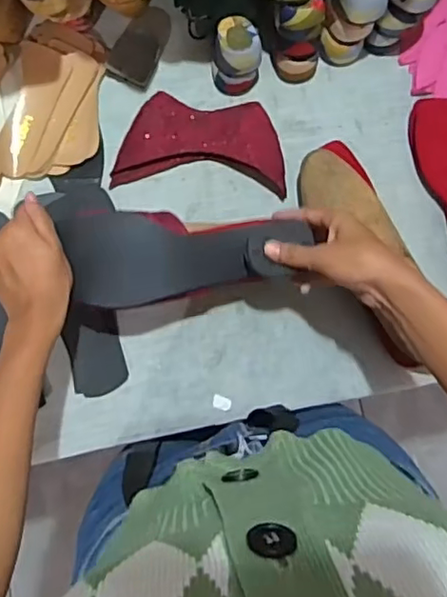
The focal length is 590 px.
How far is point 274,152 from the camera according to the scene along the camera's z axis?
2.112ft

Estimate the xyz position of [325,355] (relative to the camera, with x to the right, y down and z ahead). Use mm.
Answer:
(108, 50, 668)

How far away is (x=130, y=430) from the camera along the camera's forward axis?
2.117 ft

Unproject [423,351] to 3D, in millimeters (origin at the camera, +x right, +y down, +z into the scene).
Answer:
(148, 32, 466)

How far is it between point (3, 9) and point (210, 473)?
0.471 m

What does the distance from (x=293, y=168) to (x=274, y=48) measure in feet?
0.469

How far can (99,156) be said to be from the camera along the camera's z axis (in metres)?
0.647

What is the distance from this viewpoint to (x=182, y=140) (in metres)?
0.629

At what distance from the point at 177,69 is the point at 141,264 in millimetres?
232

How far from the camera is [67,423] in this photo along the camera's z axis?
64.2cm

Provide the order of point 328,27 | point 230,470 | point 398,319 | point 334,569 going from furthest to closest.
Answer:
point 328,27, point 398,319, point 230,470, point 334,569

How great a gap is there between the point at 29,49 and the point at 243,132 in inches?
10.57

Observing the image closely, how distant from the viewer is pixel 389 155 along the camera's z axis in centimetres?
66.5

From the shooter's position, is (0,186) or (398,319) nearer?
(398,319)

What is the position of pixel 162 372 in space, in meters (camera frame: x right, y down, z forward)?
(-0.065, 0.066, 0.646)

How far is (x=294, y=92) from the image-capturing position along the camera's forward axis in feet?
2.181

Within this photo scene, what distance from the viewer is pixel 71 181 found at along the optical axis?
0.646 m

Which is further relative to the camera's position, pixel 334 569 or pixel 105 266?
pixel 105 266

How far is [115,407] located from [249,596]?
1.313ft

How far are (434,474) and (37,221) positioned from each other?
112.0 cm

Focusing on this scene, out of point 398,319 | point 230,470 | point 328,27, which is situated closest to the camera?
point 230,470

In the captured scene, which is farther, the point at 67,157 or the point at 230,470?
the point at 67,157

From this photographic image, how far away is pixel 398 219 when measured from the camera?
2.202 feet
